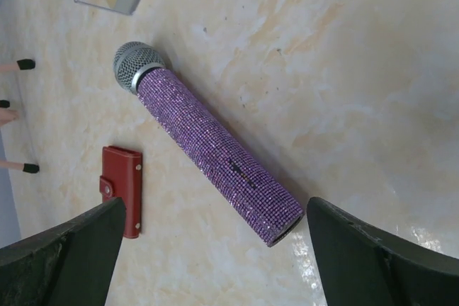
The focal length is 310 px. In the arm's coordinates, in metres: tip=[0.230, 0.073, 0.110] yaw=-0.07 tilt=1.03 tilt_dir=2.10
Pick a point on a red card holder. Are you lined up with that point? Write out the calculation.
Red card holder: pixel (120, 180)
Spot straight below the gripper: (311, 179)
Offset right in the image ≈ -0.238 m
Offset up in the image ≈ -0.025 m
Image right, in the arm's axes = (cos(yaw), sin(yaw)) = (cos(-0.07), sin(-0.07)) = (0.998, -0.070)
Image up, in the arm's axes = (-sin(yaw), cos(yaw)) = (0.070, 0.998)
Move = offset right × image right + offset up × image up = -0.238 × (0.998, -0.070) + (-0.025) × (0.070, 0.998) = (-0.239, -0.008) m
New position = tip + move = (0.230, 0.073) + (-0.239, -0.008) = (-0.009, 0.065) m
Distance to move = √((-0.239)² + (-0.008)²) = 0.239 m
Lined up (within 0.02 m)? 0.239 ≥ 0.02, so no
